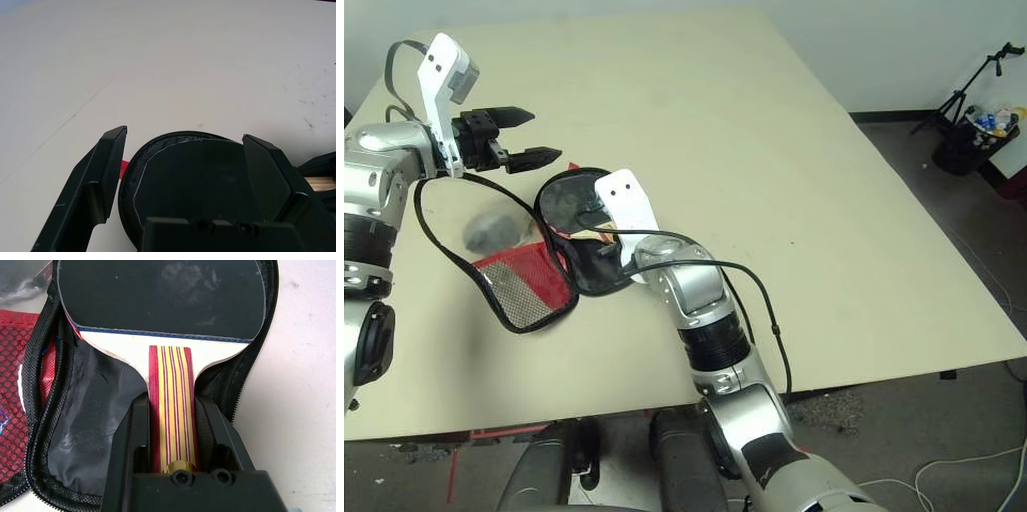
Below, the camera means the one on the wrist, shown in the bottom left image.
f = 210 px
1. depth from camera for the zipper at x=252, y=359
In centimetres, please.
15.6 centimetres
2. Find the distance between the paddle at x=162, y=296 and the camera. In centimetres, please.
14.1 centimetres
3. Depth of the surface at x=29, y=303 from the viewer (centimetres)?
17.1 centimetres
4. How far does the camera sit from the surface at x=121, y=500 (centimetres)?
6.1 centimetres
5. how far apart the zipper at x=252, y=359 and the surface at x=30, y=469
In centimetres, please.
17.2 centimetres
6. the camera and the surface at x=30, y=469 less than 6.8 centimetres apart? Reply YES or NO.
NO
